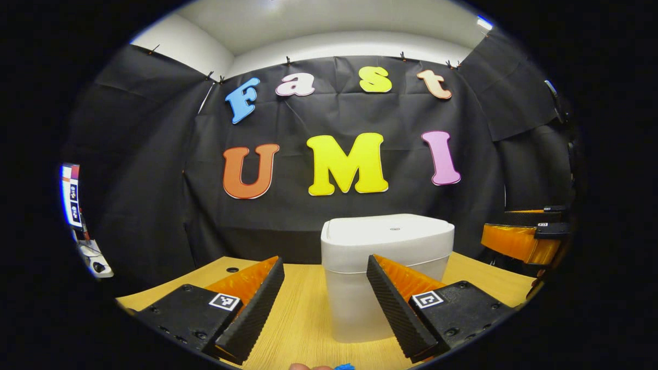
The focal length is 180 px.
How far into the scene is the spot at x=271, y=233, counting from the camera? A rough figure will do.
70 cm
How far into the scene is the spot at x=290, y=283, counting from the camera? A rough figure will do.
49 cm
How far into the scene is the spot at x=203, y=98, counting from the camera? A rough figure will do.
75 cm
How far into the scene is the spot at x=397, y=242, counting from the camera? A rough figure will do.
19 cm
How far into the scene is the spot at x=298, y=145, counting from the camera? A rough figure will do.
77 cm
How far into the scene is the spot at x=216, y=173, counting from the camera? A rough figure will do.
74 cm
